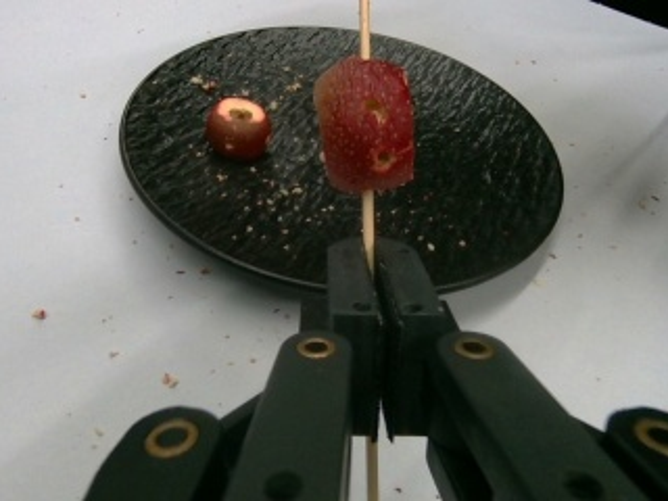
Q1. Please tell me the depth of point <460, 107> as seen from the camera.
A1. about 10.3 inches

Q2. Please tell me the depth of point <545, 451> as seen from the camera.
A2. about 1.9 inches

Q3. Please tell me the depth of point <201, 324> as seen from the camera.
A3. about 6.4 inches

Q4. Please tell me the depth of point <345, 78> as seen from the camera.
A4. about 3.3 inches

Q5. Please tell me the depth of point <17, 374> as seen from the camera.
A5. about 5.6 inches

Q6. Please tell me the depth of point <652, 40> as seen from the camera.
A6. about 16.0 inches

